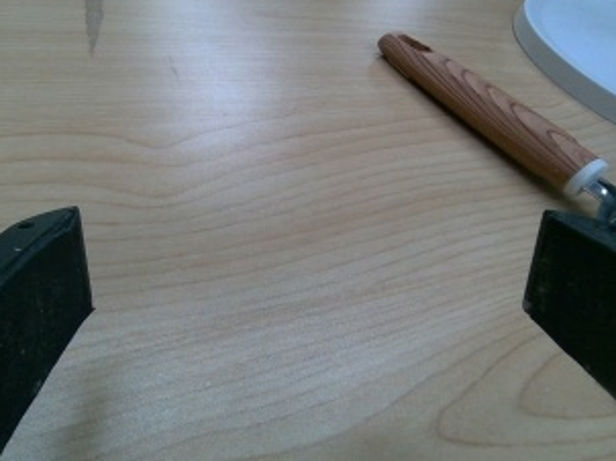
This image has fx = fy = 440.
**Question:** 3.6 centimeters wide hole, the handle pass or not
True or false?
**Answer:** True.

**Question:** How much length does the handle have, in cm?
**Answer:** 11.9 centimeters.

**Question:** distance from camera to the handle, in cm?
**Answer:** 18.3 centimeters.

